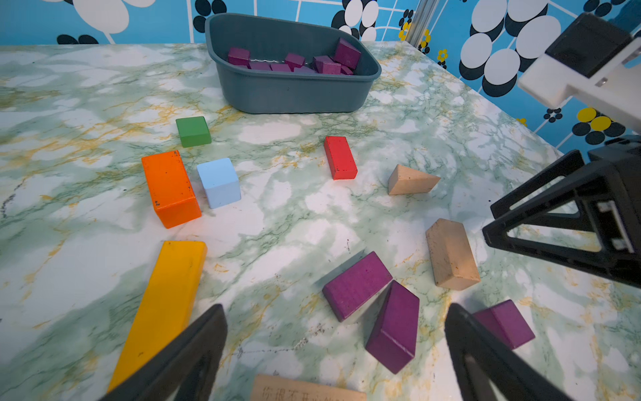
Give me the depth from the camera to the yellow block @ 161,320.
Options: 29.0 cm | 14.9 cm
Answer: 14.9 cm
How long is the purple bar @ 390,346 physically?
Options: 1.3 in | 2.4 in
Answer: 2.4 in
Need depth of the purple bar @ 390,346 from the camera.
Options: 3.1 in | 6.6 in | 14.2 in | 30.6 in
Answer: 6.6 in
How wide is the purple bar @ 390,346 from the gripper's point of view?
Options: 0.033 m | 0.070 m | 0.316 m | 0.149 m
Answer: 0.033 m
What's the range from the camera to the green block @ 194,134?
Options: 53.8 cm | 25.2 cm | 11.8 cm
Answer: 25.2 cm
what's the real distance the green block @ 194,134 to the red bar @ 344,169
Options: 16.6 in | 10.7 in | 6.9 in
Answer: 6.9 in
